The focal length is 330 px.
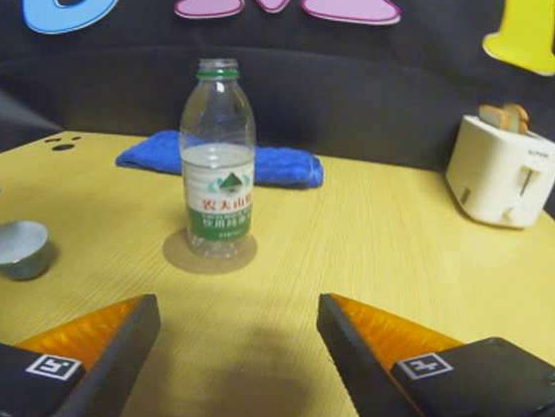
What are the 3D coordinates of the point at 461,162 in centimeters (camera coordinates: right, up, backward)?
(32.8, 9.1, -50.8)

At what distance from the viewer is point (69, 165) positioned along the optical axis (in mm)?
513

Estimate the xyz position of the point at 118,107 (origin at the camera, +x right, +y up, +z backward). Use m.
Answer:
(-0.340, 0.255, -0.624)

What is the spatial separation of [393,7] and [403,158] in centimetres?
32.8

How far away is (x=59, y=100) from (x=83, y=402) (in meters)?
0.813

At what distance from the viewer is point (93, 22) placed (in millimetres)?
497

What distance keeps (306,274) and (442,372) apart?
24.1 cm

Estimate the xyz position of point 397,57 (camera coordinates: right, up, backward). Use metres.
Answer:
(0.221, 0.299, -0.498)

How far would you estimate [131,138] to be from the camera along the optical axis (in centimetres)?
65.8

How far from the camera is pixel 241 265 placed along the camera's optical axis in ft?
1.044

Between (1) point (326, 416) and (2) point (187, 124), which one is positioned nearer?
(1) point (326, 416)

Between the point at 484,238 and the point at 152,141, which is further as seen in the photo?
the point at 152,141

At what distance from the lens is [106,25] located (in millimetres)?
503

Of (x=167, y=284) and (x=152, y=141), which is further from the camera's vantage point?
(x=152, y=141)

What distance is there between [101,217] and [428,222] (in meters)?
0.445

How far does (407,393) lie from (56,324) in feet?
0.862

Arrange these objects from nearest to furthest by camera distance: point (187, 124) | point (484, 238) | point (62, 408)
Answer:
1. point (62, 408)
2. point (187, 124)
3. point (484, 238)

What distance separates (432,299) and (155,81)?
62.6 cm

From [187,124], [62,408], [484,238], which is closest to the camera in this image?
[62,408]

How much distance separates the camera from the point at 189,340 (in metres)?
0.226

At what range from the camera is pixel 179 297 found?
0.267m

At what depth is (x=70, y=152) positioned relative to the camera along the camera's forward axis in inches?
22.55

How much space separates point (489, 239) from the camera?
0.407 meters
